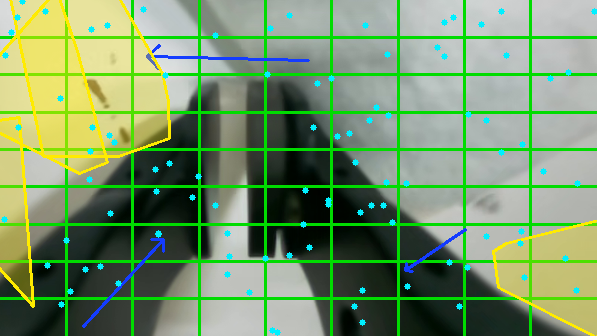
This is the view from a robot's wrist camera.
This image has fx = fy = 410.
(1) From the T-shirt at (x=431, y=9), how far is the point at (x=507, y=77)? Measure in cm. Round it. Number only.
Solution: 3
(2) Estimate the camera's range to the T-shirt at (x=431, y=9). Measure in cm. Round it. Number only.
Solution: 11
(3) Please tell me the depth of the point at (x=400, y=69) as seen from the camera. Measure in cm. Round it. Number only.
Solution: 12
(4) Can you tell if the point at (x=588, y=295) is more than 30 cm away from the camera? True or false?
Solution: false
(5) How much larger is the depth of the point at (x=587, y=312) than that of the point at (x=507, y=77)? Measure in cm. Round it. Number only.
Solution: 3
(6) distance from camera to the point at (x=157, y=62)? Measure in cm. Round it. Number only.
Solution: 11
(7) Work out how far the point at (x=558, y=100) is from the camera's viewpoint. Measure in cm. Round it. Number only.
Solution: 13
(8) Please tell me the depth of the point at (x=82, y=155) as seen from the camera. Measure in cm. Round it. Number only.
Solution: 12
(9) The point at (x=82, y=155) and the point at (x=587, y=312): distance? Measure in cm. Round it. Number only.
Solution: 17
